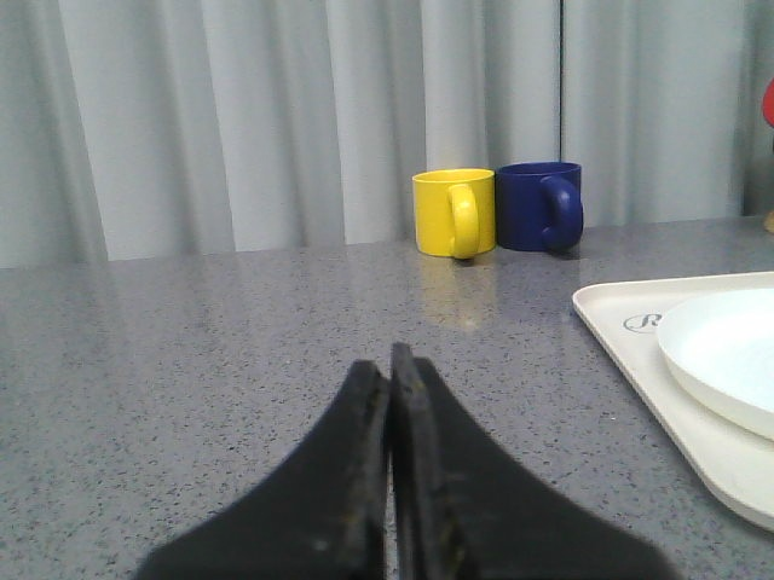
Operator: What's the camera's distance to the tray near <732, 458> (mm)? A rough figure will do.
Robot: roughly 268 mm
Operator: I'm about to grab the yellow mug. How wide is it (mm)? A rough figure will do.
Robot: roughly 83 mm
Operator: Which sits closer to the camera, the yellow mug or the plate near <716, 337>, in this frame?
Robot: the plate
